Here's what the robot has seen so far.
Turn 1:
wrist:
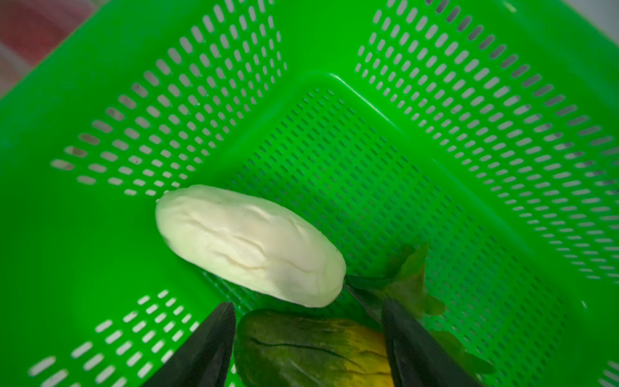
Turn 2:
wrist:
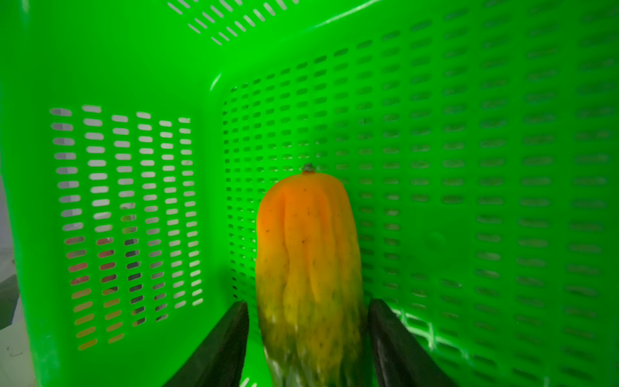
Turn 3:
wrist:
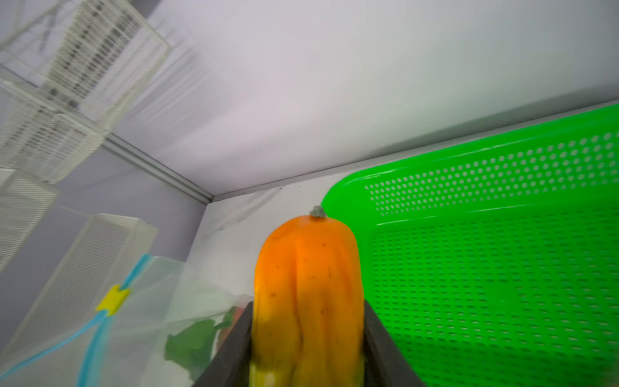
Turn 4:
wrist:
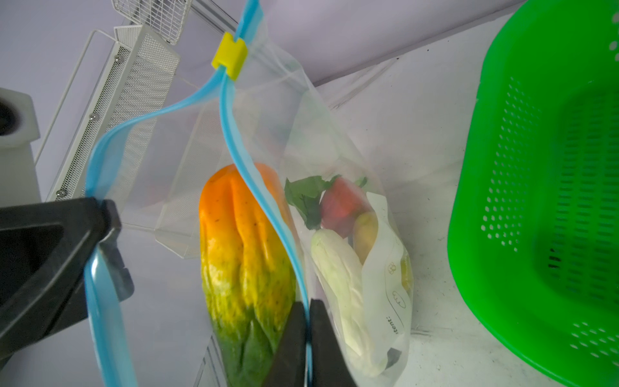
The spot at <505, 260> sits 183 millimetres from the camera.
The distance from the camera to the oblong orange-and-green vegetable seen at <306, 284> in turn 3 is 71 millimetres.
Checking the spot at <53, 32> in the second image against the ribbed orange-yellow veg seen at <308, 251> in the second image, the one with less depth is the ribbed orange-yellow veg seen at <308, 251> in the second image.
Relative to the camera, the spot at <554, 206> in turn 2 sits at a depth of 73 millimetres.
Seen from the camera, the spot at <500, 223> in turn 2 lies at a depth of 81 millimetres.
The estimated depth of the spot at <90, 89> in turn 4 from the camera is 407 millimetres.
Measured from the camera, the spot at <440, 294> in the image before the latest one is 266 millimetres away.
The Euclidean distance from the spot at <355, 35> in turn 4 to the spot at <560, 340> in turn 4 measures 485 millimetres.
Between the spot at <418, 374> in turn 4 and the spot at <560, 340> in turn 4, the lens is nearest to the spot at <560, 340> in turn 4.
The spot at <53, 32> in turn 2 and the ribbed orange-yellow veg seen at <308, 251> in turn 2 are 160 millimetres apart.
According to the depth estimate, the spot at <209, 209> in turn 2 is 173 millimetres from the camera.
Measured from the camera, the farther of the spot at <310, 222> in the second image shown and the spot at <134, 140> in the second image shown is the spot at <134, 140> in the second image shown.
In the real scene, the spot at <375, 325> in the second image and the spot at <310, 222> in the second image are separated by 45 millimetres, point to point.
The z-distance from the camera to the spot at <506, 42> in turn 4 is 183 millimetres.
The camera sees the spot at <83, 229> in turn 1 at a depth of 113 millimetres.
